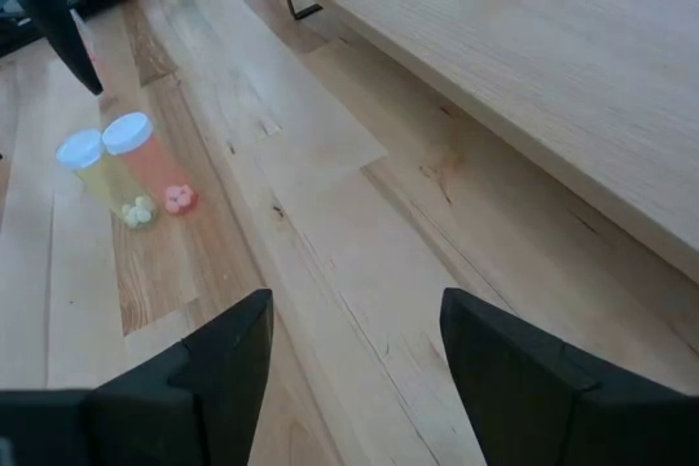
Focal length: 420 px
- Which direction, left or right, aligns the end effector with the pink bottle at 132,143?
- left
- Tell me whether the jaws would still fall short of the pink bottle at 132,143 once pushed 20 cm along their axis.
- no
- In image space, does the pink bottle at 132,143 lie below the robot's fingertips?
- no
